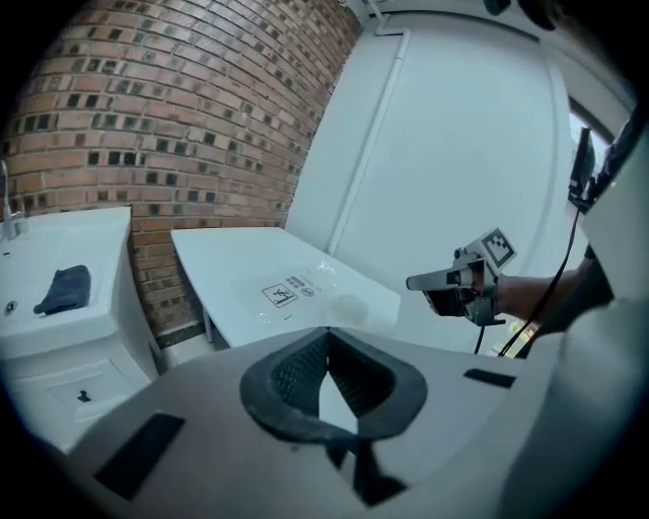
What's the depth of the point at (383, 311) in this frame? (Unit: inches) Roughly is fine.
It's 19 in away.
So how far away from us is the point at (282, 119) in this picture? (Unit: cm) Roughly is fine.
It's 61 cm away.
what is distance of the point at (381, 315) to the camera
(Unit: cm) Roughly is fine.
Its depth is about 45 cm.
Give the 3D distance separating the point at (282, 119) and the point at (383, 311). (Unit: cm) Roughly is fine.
That's roughly 98 cm.
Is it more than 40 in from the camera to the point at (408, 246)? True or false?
false
